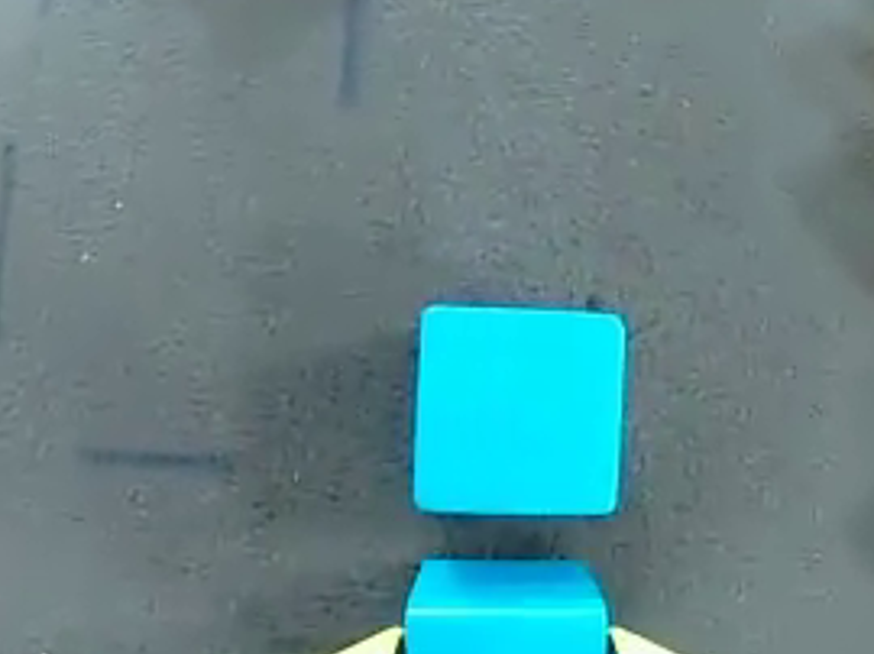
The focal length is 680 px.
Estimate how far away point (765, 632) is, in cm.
13.0
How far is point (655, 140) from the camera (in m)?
0.13
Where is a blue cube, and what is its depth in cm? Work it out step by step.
Pixel: (519, 383)
Opposite edges: (515, 513), (524, 309)
Size in pixels = sqrt((524 - 515)**2 + (513 - 309)**2) = 204 px
Physical size ~ 3.0 cm
Depth = focal length * physical size / size in pixels = 680 * 3.0 / 204 = 10.0 cm
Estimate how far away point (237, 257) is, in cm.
12.6
